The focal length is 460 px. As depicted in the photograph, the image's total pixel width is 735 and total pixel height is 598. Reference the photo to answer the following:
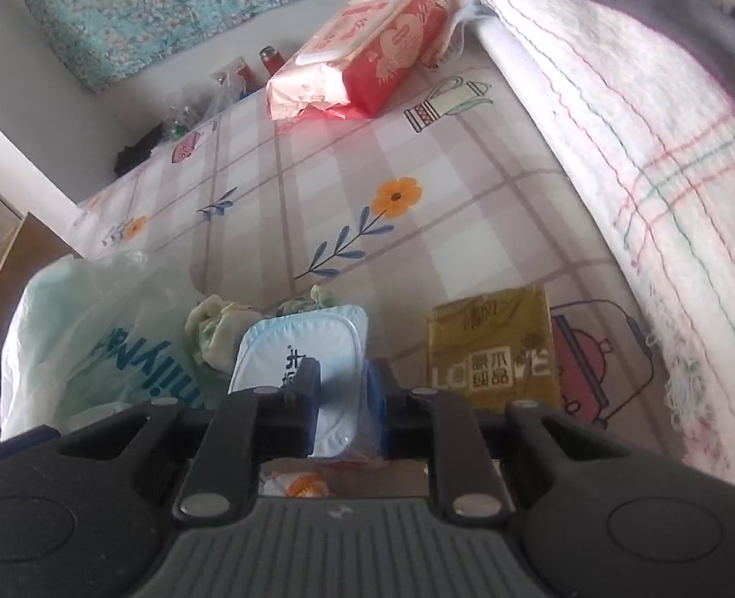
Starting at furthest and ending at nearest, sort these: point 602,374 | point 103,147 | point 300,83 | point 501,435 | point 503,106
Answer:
point 103,147
point 300,83
point 503,106
point 602,374
point 501,435

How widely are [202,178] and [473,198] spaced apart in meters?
0.319

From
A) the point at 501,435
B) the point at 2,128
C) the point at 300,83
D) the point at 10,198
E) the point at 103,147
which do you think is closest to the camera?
the point at 501,435

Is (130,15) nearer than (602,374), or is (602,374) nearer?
(602,374)

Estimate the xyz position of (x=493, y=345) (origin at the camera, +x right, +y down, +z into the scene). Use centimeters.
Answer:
(5.1, 1.9, 18.0)

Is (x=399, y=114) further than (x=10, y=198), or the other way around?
(x=10, y=198)

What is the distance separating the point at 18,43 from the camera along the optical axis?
1.296 meters

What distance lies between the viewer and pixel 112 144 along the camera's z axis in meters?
1.776

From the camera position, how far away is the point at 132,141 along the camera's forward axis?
190.0 centimetres

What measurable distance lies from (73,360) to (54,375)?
0.050 feet

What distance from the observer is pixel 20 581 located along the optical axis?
1.36 inches

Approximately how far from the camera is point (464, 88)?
13.59 inches

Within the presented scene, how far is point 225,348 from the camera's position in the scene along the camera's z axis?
0.222 meters

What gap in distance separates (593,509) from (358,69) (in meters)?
0.371

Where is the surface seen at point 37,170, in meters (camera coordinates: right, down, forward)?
(-1.238, -0.460, 1.359)

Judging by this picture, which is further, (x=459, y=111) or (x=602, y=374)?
(x=459, y=111)

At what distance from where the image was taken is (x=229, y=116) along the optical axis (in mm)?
536

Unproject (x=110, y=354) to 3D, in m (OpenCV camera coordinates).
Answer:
(-0.145, 0.034, 0.232)

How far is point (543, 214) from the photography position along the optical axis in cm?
24.6

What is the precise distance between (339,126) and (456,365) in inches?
11.19

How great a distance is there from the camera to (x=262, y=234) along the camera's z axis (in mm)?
352

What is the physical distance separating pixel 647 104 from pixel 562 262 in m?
0.093

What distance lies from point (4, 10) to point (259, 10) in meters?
1.182
